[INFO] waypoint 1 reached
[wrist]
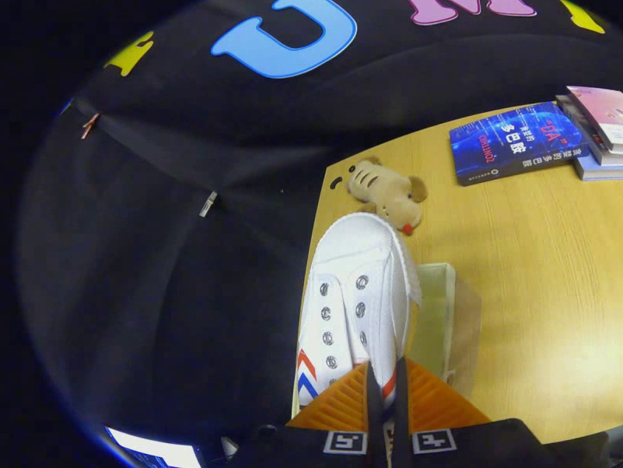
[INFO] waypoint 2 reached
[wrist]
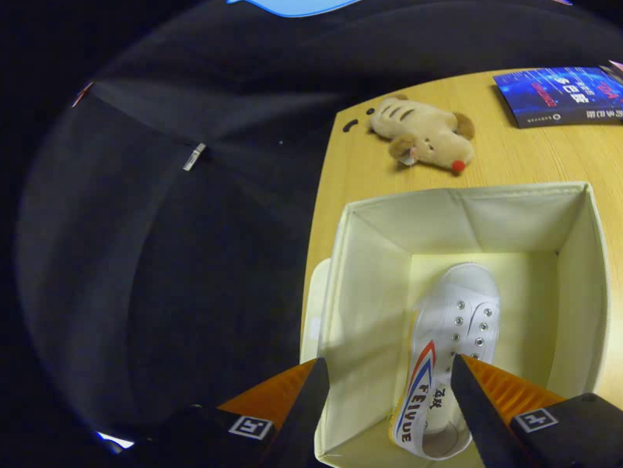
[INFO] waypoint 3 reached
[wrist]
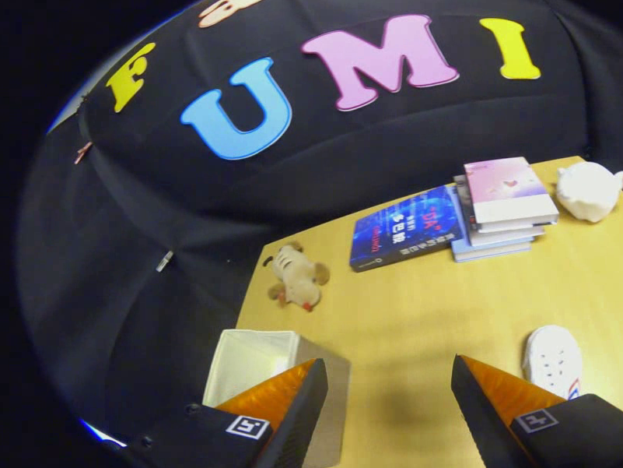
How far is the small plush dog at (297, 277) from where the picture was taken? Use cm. 61.5
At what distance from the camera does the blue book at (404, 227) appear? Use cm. 53.7
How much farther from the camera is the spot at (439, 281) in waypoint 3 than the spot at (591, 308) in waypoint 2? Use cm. 35.4
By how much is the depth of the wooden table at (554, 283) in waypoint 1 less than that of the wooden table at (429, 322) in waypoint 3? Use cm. 15.4
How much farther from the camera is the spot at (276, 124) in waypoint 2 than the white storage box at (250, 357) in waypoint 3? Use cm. 32.6
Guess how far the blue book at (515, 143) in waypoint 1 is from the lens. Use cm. 32.8
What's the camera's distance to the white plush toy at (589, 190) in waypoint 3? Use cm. 25.9
